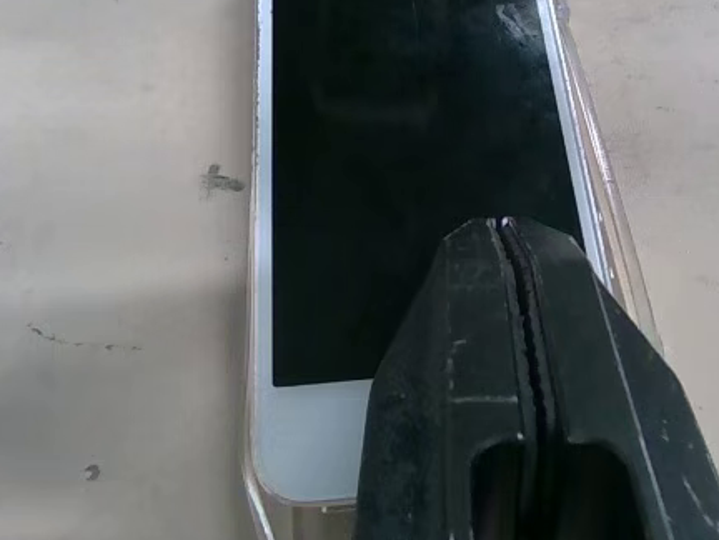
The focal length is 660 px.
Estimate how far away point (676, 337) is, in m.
0.111
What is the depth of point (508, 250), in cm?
8.6
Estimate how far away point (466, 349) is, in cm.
6.5
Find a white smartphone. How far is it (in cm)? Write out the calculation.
Position in the image: (413, 100)
Edges: (254, 184), (593, 191)
Apparent span = √((593 − 254)² + (191 − 184)²) = 339 px
Actual span ≈ 5.6 cm
Depth = focal length × actual span ÷ apparent span = 660 × 5.6 ÷ 339 = 10.9 cm
